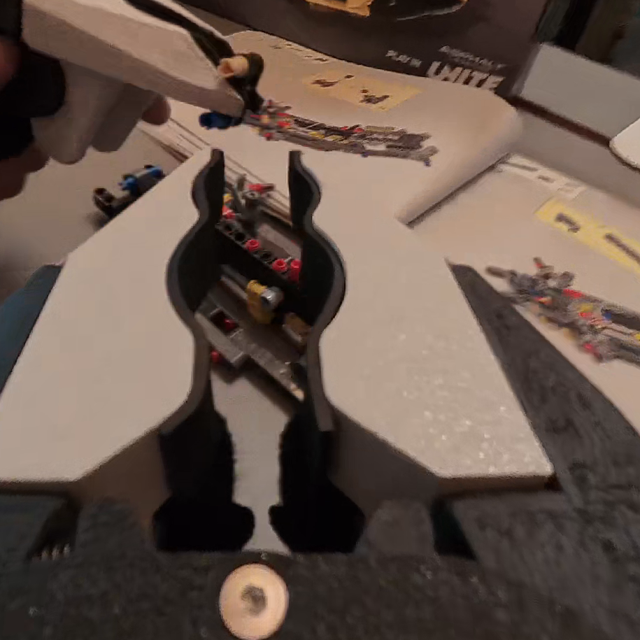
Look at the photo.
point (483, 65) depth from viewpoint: 0.41 meters
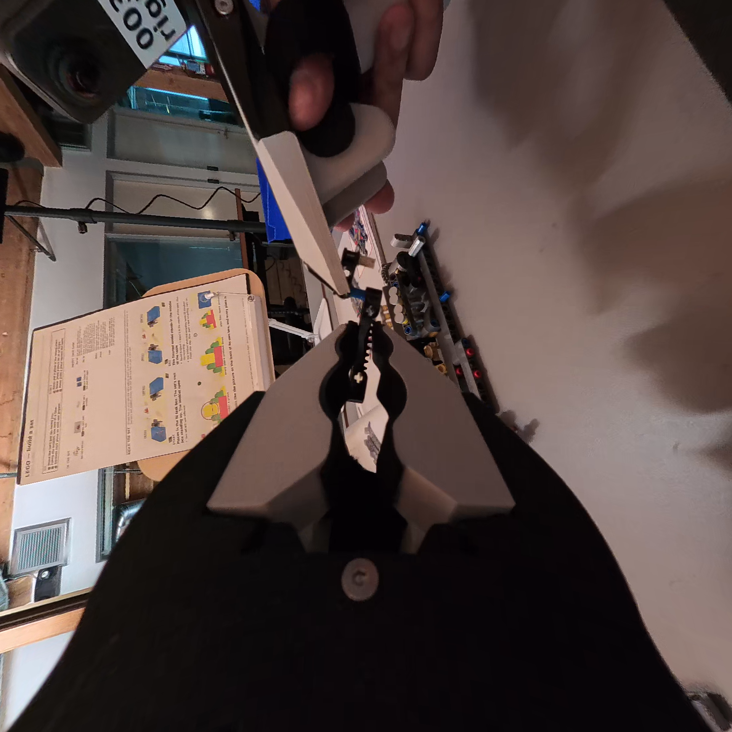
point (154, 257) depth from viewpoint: 4.15 meters
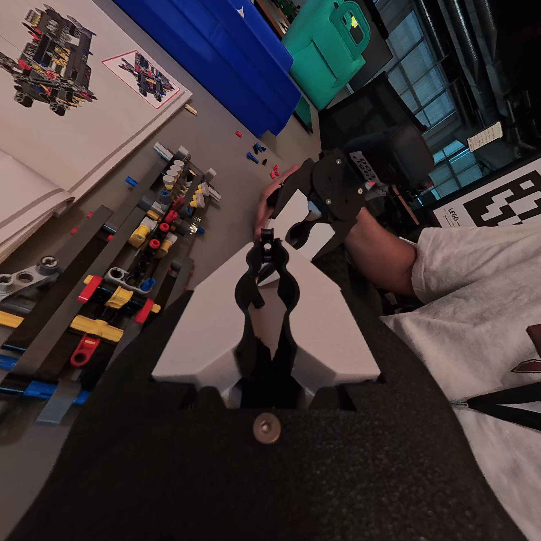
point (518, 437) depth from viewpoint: 0.21 meters
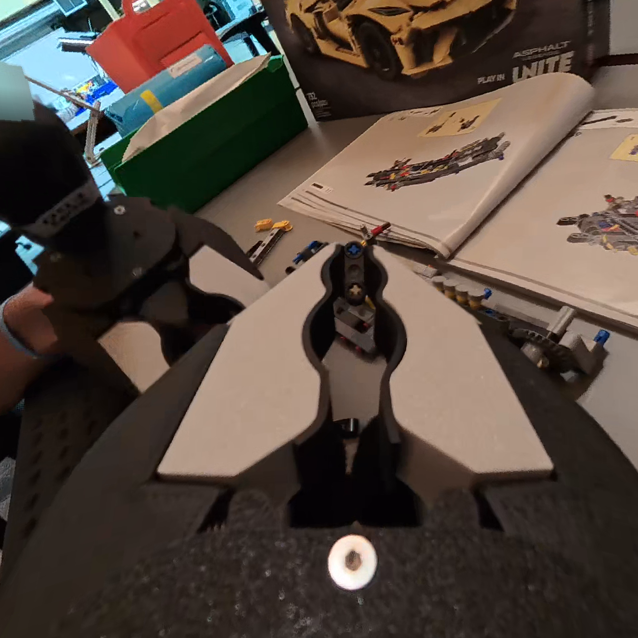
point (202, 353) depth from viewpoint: 0.09 meters
